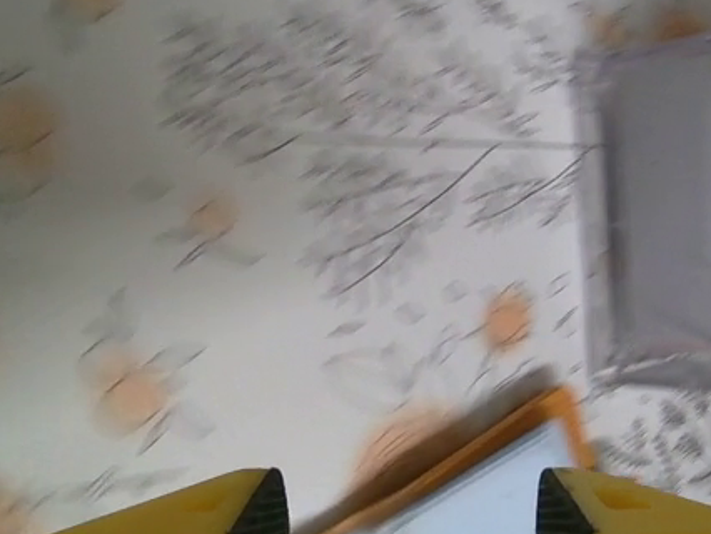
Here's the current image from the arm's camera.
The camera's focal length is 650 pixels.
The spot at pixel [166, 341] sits 14.5 centimetres from the camera.
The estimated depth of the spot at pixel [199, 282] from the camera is 14.8 centimetres.
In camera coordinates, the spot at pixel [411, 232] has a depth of 17.3 centimetres.
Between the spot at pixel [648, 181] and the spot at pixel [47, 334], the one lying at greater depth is the spot at pixel [648, 181].
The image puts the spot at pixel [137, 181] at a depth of 14.2 centimetres.
